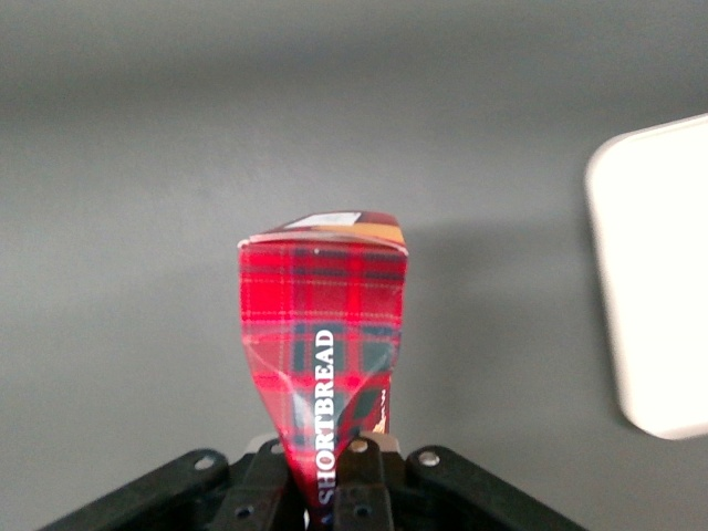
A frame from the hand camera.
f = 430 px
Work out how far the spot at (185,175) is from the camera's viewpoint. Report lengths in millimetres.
It's roughly 365 mm from the lens.

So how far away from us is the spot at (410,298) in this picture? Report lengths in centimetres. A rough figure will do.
I'd say 38 cm.

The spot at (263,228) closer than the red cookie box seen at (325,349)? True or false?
false

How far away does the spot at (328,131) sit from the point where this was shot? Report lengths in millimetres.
Around 357 mm.

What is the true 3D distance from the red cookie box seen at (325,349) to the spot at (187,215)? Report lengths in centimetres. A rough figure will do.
Roughly 31 cm in a straight line.

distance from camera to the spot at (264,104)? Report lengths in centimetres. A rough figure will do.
Maybe 35 cm.

